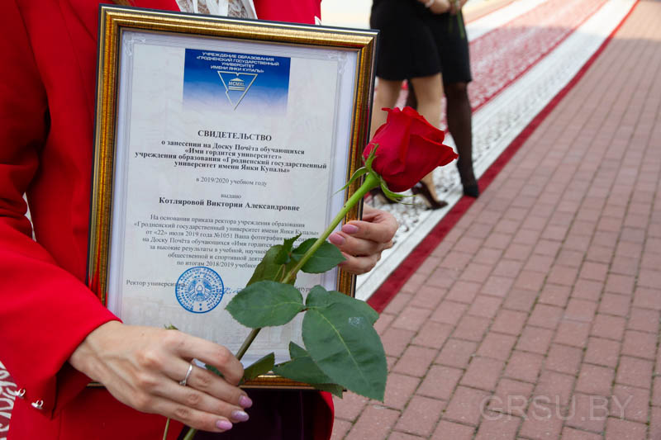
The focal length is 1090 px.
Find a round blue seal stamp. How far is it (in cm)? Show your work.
Position in the image: (199, 290)
Edge pixels: (177, 295), (222, 284)
Size in pixels = √((222 − 177)² + (295 − 284)²) = 46 px
True size ≈ 4.1 cm
Depth = focal length × true size / size in pixels = 1090 × 4.1 / 46 = 97.2 cm
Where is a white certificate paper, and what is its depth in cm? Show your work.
Position in the image: (221, 174)
Edge pixels: (174, 325), (261, 45)
Size in pixels = √((261 − 174)² + (325 − 45)²) = 293 px
True size ≈ 25.6 cm
Depth = focal length × true size / size in pixels = 1090 × 25.6 / 293 = 95.2 cm
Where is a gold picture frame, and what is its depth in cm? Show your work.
Position in the image: (130, 130)
Edge pixels: (87, 266), (339, 28)
Size in pixels = √((339 − 87)² + (266 − 28)²) = 347 px
True size ≈ 29.7 cm
Depth = focal length × true size / size in pixels = 1090 × 29.7 / 347 = 93.3 cm
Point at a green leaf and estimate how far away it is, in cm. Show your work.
Position in the image: (345, 347)
Edge pixels: (307, 295), (382, 399)
Size in pixels = √((382 − 307)² + (399 − 295)²) = 128 px
True size ≈ 9.5 cm
Depth = focal length × true size / size in pixels = 1090 × 9.5 / 128 = 80.9 cm
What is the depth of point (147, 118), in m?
0.93
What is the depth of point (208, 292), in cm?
95.7
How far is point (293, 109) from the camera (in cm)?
94.8
